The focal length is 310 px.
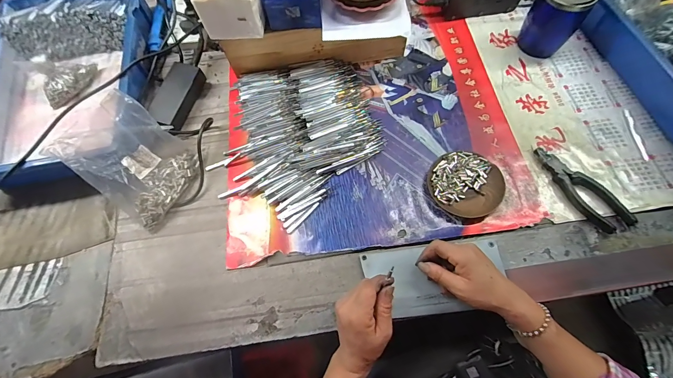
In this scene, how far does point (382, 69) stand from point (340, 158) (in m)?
0.221

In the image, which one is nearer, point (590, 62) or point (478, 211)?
point (478, 211)

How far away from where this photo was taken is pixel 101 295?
467mm

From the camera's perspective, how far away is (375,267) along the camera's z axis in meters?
0.463

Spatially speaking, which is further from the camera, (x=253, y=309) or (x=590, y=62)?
(x=590, y=62)

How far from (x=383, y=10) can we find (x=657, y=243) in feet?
1.837

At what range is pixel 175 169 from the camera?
524 mm

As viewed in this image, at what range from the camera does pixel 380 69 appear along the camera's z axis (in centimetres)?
61.6

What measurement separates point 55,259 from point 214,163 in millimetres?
286

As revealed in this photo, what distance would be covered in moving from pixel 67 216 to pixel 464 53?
0.780 m

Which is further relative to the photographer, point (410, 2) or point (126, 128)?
point (410, 2)

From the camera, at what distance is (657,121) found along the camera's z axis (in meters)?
0.546

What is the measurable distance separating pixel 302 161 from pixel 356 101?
0.155 meters

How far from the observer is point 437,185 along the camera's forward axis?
49.7 centimetres

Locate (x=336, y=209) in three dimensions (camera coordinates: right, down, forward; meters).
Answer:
(0.000, 0.034, 0.506)

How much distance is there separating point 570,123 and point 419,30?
33.6 cm

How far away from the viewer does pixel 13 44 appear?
1.994 feet

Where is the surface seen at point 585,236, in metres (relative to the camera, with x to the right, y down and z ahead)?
(0.374, 0.072, 0.468)

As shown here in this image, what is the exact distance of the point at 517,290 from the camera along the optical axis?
0.390 metres

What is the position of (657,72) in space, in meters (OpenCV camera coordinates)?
(0.525, -0.191, 0.509)

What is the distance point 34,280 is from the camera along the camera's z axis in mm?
483
